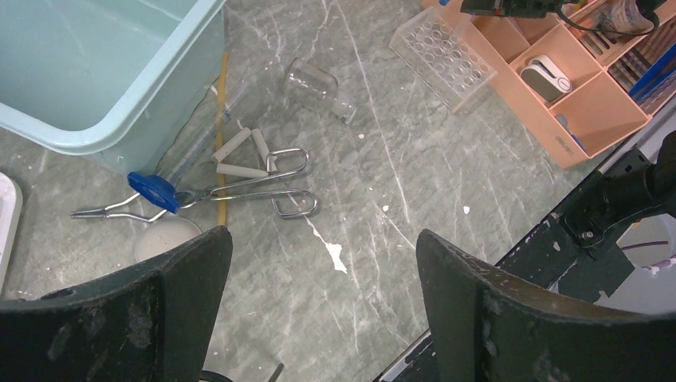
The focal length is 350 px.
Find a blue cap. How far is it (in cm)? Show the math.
Position in the image: (153, 187)
Edge pixels: (132, 172), (179, 207)
Size in the image = sqrt((179 - 132)^2 + (207 - 172)^2) = 59 px
Real size: about 5.1 cm
Distance = focal length * real size / size in the image = 350 * 5.1 / 59 = 30.3 cm
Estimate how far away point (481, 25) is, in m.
0.475
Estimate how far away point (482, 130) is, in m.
0.470
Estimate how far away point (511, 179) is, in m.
0.457
